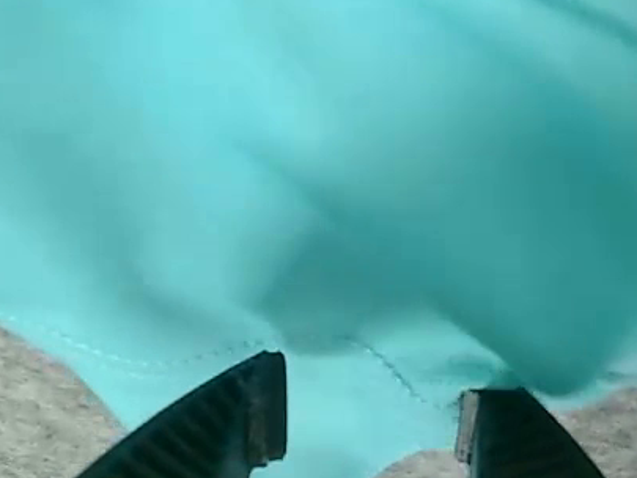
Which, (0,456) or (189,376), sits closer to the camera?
(189,376)

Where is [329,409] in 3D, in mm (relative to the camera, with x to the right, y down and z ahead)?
(2, 35, 144)

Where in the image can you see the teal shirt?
(320, 150)

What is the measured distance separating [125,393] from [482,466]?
0.279 feet

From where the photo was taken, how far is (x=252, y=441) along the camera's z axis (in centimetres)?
11.7

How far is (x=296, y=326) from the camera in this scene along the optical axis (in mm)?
131

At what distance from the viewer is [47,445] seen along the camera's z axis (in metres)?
0.183

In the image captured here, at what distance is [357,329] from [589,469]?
4.7cm

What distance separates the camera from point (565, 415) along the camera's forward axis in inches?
5.52

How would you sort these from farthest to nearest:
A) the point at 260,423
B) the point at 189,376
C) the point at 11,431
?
the point at 11,431 → the point at 189,376 → the point at 260,423

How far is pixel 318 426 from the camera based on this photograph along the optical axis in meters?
0.148

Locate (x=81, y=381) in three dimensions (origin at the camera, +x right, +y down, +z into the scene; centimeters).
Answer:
(-5.3, 3.2, 15.8)

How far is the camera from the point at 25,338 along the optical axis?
149mm

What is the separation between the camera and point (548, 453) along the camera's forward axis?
3.94 inches

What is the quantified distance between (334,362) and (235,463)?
1.34 inches

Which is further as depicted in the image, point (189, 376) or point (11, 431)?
point (11, 431)

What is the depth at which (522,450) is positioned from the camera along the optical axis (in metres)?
0.101
